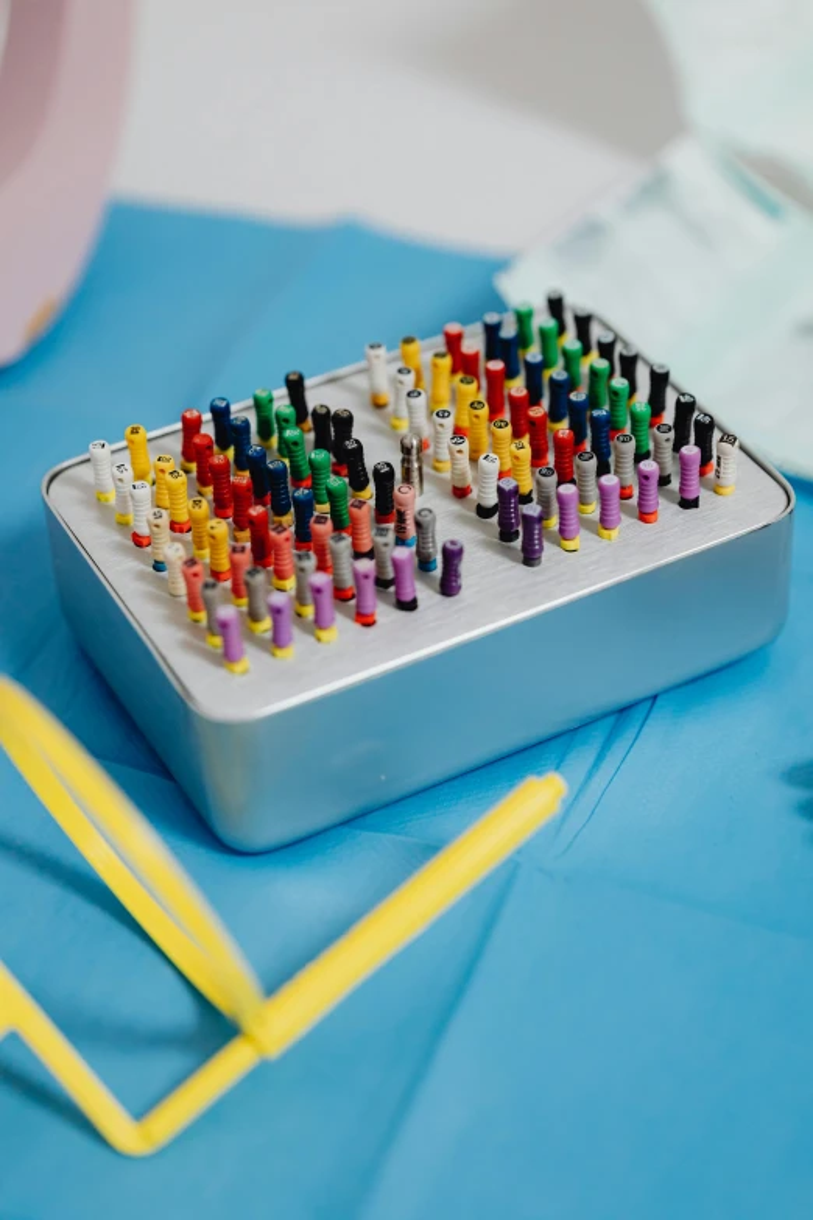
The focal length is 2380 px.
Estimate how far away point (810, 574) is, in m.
0.500
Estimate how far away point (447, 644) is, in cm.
42.9
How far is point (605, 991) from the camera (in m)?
0.421
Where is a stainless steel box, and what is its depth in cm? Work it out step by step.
Position in the image: (430, 652)
Opposite edges: (112, 683), (785, 589)
Size in the image = sqrt((785 - 112)^2 + (683 - 589)^2) = 680 px
Actual size: about 12.6 cm
Distance = focal length * actual size / size in the image = 2380 * 12.6 / 680 = 44.1 cm
